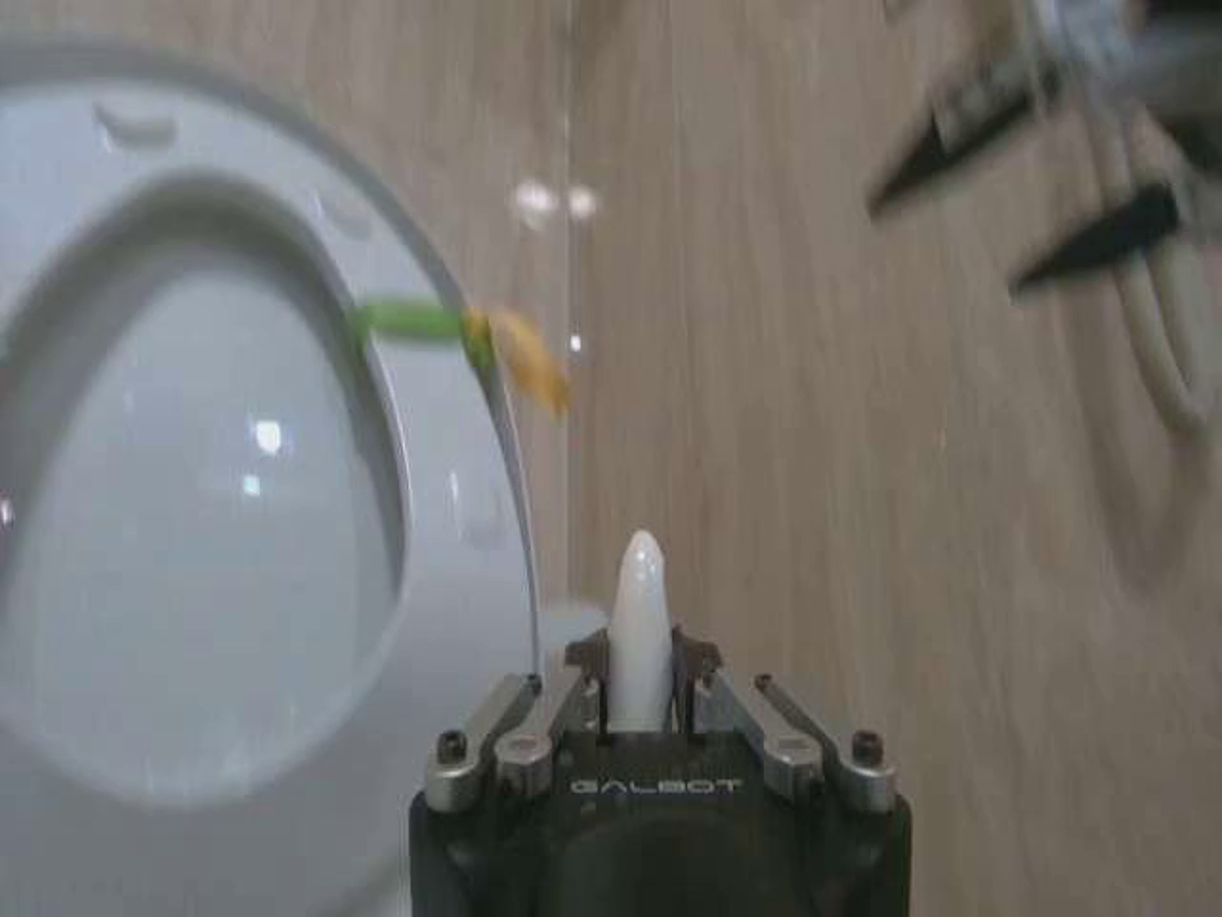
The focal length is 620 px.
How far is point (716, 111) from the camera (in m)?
0.807
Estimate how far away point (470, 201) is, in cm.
93.3
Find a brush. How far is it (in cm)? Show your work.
Location: (638, 608)
Endpoints: (608, 632), (671, 632)
Size in the image = 671 - 608 = 63 px
True size ≈ 1.9 cm
Distance from the camera = focal length * true size / size in the image = 620 * 1.9 / 63 = 18.7 cm
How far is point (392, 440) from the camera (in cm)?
42.1
